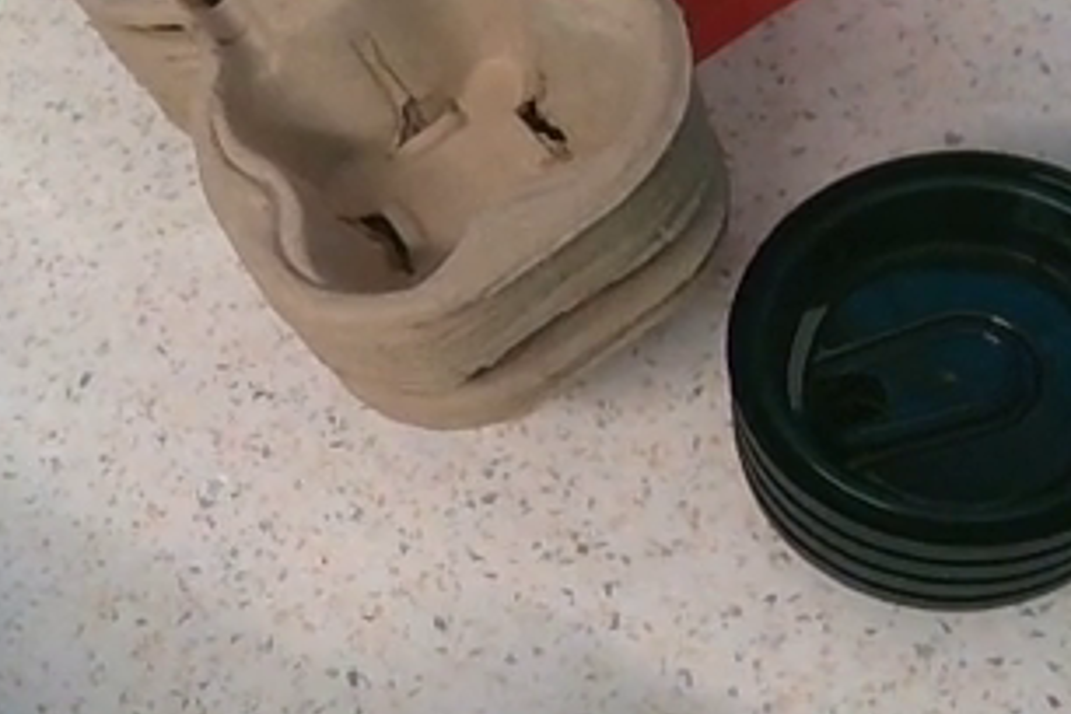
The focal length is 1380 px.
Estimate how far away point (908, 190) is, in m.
0.29
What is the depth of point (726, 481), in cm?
33.9
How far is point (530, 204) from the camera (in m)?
0.27
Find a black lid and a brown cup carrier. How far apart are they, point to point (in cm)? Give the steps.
Black lid: at (967, 334), depth ≈ 29.0 cm
Brown cup carrier: at (428, 92), depth ≈ 33.8 cm
Offset in the image plane ≈ 12.9 cm
Depth offset = 33.8 - 29.0 = 4.8 cm
Distance = √(offset in the image plane² + depth offset²) = √(12.9² + 4.8²) = 13.8 cm
